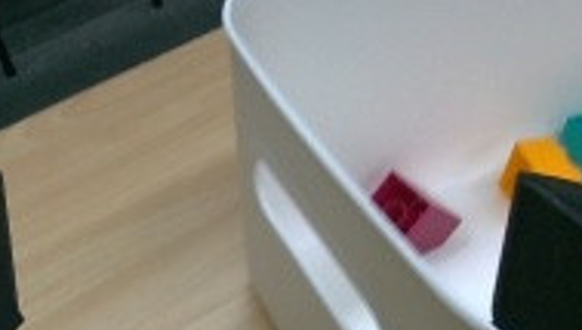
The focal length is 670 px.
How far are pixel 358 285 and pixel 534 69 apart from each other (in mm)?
219

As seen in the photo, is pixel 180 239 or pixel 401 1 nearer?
pixel 401 1

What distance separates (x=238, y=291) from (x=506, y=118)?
0.17 m

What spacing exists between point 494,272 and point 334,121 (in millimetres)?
109

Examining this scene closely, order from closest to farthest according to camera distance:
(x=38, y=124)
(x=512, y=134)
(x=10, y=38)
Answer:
(x=512, y=134), (x=38, y=124), (x=10, y=38)

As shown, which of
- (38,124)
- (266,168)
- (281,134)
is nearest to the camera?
(281,134)

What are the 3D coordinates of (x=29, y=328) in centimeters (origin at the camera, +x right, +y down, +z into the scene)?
(-12.4, 7.7, 29.9)

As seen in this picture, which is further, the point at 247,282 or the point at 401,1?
the point at 247,282

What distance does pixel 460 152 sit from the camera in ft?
1.21

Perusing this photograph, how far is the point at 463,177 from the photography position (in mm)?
371

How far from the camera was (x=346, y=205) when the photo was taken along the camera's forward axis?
170mm

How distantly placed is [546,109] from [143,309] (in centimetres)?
23.9

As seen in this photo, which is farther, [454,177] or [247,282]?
[454,177]

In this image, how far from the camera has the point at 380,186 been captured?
334 millimetres

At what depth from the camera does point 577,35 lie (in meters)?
0.36

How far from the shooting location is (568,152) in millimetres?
378

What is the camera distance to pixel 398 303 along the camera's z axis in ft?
0.53

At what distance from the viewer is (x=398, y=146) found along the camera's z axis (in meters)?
0.34

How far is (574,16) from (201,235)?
0.21 meters

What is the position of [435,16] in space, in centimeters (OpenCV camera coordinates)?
(6.0, -6.2, 30.1)

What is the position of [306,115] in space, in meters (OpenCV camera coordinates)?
(0.006, -0.020, 0.293)

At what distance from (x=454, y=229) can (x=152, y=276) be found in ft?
0.49

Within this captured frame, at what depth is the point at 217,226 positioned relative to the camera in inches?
13.81
